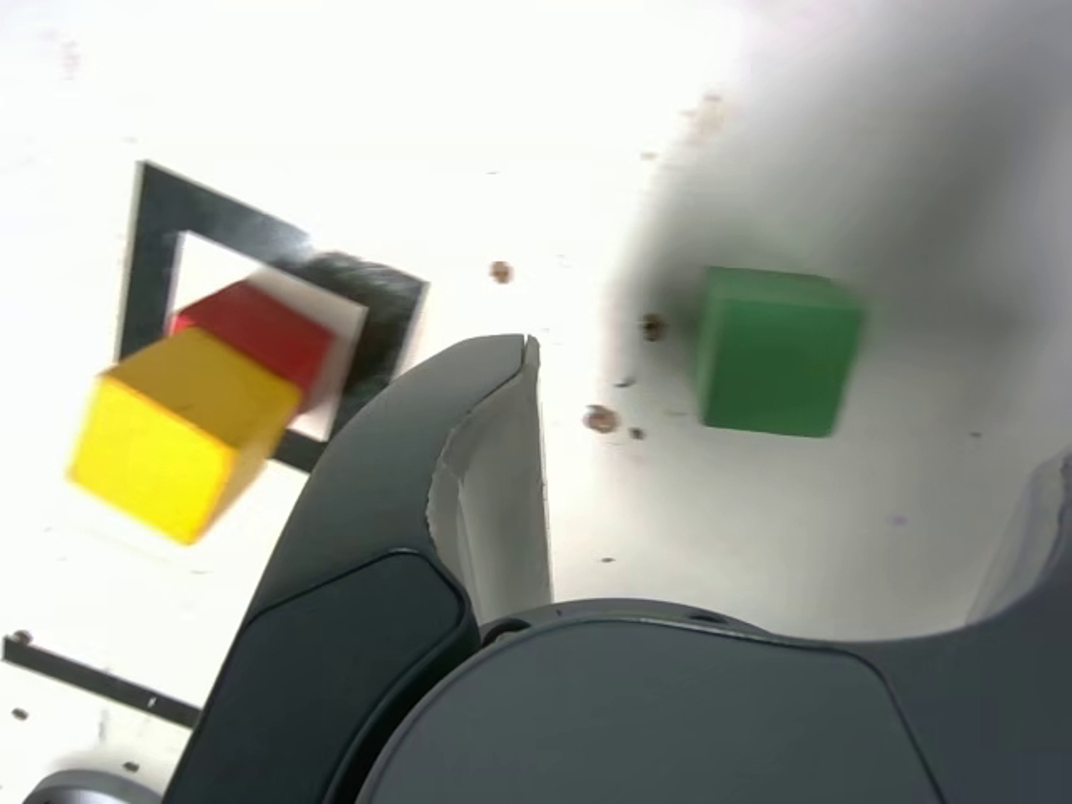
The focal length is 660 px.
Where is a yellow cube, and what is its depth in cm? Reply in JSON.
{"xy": [176, 432], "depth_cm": 17.2}
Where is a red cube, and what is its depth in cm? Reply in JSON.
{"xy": [260, 327], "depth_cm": 21.9}
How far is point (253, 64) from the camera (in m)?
0.21
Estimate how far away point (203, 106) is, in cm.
21.4
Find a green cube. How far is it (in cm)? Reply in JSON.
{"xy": [774, 350], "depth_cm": 18.6}
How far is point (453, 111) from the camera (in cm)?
20.6
